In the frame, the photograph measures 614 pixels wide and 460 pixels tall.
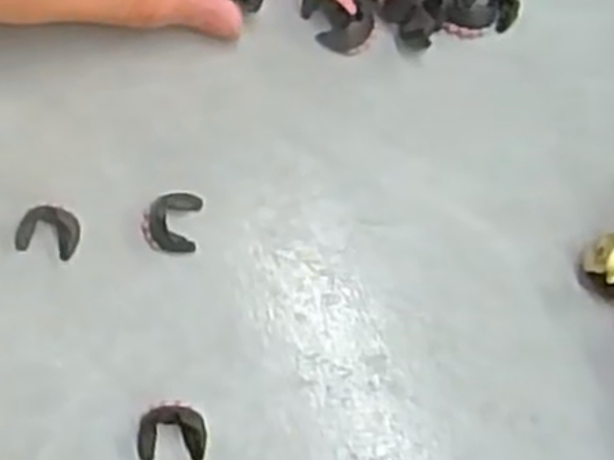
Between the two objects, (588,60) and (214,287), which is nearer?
(214,287)

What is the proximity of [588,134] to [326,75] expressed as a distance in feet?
0.231

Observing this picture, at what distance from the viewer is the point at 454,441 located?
0.824 ft

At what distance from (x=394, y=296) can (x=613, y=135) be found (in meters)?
0.075

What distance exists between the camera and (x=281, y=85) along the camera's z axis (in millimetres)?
286

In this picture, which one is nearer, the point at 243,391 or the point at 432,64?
the point at 243,391

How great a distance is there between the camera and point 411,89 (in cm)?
28.8

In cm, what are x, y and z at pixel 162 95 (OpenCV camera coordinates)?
(-3.9, -3.7, 28.2)

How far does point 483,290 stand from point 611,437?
4.5 cm

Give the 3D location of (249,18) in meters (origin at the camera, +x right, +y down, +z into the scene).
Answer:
(-0.016, -0.059, 0.290)

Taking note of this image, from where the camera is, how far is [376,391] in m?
0.255

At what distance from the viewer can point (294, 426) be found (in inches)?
9.87

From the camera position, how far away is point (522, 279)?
0.269 metres

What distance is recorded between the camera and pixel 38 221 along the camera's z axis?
26.4cm

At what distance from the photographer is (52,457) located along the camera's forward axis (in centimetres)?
24.3

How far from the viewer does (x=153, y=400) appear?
0.818 ft

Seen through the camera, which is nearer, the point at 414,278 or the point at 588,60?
the point at 414,278

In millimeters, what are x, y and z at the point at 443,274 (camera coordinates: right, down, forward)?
(34, 11, 267)

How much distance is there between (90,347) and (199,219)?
4.4 cm

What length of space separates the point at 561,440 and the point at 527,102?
0.091 m

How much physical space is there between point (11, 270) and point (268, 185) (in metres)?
0.070
